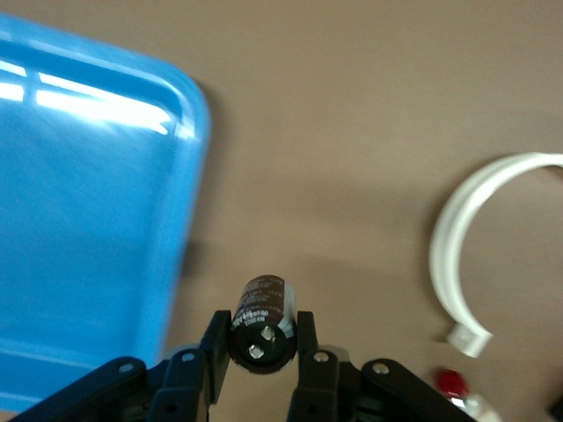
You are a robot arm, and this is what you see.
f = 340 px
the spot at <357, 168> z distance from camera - 266mm
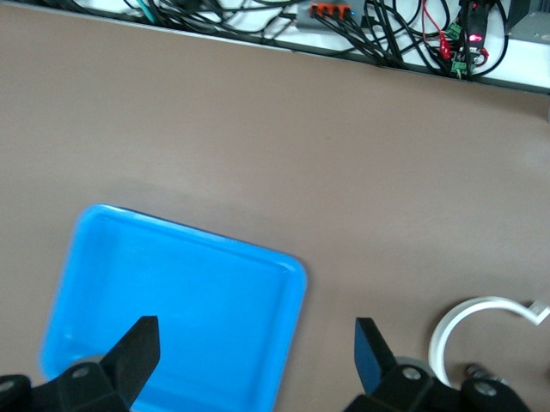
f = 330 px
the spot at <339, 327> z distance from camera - 473mm
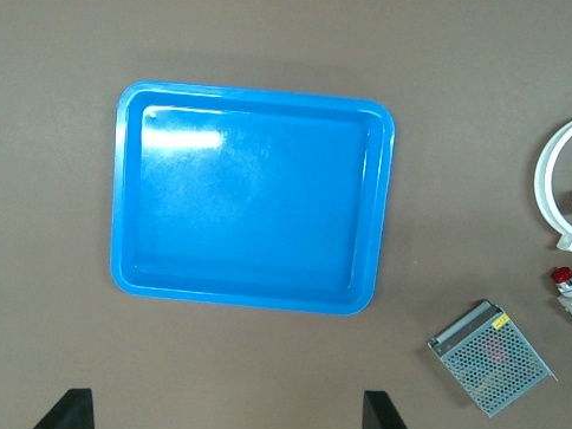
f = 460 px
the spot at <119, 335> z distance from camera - 598mm
